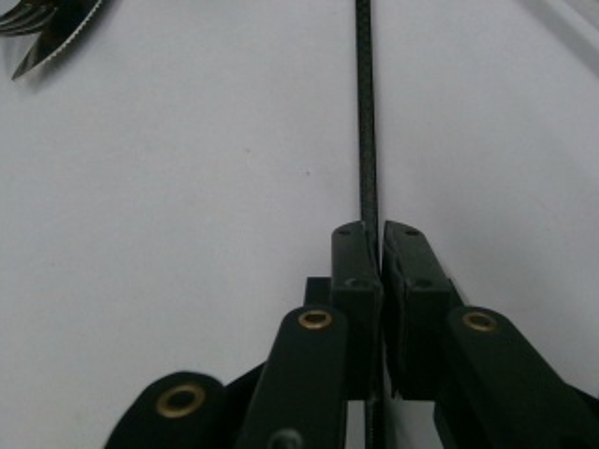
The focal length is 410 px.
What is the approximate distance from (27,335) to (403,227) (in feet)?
0.349

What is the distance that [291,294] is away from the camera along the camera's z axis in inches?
4.46

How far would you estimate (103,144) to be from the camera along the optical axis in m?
0.144

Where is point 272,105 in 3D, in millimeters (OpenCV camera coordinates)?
(-9, -41, 142)

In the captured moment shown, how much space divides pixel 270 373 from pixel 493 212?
0.089 m

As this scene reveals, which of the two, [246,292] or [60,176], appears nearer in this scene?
[246,292]

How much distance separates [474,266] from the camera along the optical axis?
110mm

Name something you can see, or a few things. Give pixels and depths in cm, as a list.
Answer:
- thin black rod [364,122]: 13.3 cm

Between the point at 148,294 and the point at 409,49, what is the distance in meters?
0.121

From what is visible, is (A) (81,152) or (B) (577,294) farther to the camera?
(A) (81,152)

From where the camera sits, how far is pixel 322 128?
13.6cm

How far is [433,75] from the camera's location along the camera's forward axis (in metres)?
0.140

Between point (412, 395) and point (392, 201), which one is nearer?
point (412, 395)

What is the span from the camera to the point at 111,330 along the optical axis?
116 mm

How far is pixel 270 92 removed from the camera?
14.5 centimetres

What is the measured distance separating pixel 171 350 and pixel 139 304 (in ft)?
0.056

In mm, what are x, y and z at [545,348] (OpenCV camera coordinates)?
(63, 32, 99)

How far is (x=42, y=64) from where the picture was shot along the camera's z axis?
156 mm
